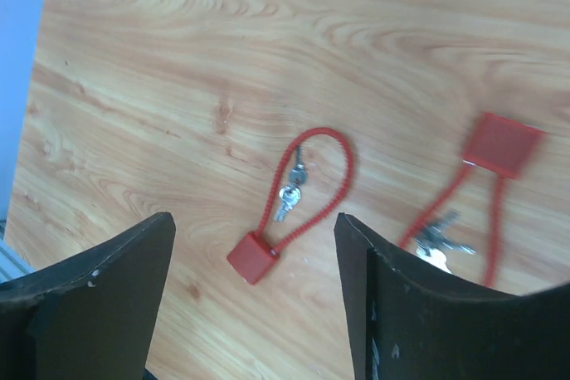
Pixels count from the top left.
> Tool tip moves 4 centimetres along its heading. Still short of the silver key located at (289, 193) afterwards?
yes
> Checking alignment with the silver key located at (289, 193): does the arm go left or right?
right
